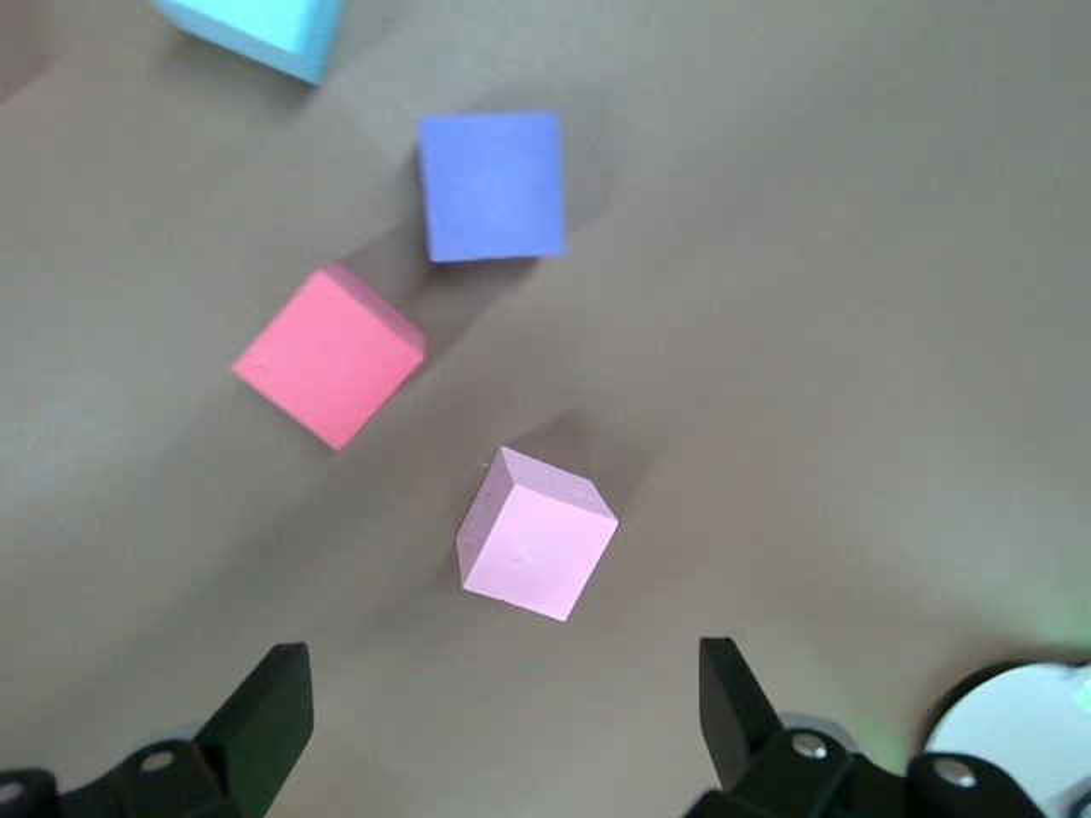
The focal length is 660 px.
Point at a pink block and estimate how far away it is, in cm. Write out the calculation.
Location: (338, 350)
Opposite edges: (281, 312), (384, 401)
Size in the image = √((384 - 281)² + (401 - 312)²) = 136 px
Real size ≈ 5.9 cm
Depth = focal length · real size / size in the image = 660 · 5.9 / 136 = 28.6 cm
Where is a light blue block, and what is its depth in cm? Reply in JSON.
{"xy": [285, 34], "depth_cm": 25.4}
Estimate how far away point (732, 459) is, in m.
0.406
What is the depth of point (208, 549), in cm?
36.7
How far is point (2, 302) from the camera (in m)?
0.316
